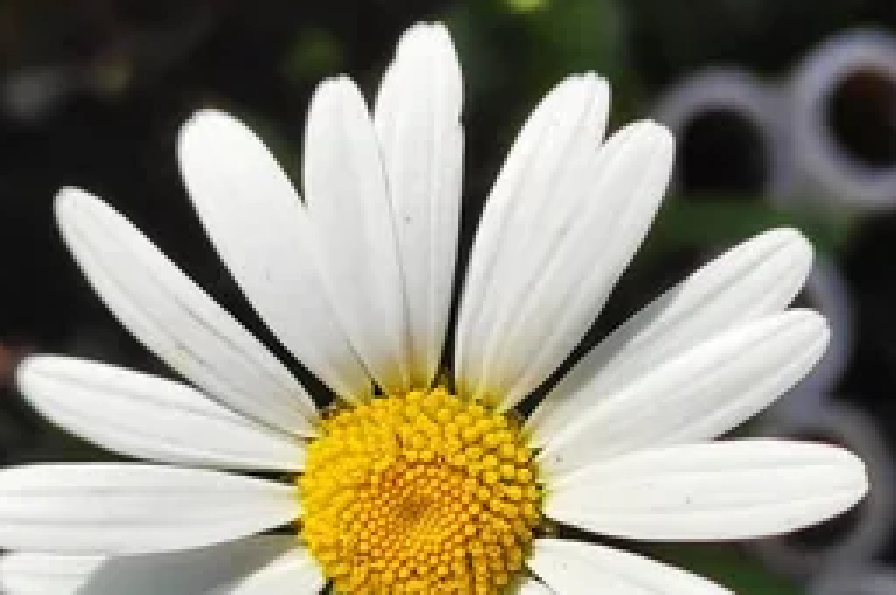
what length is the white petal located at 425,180 2.4 centimetres
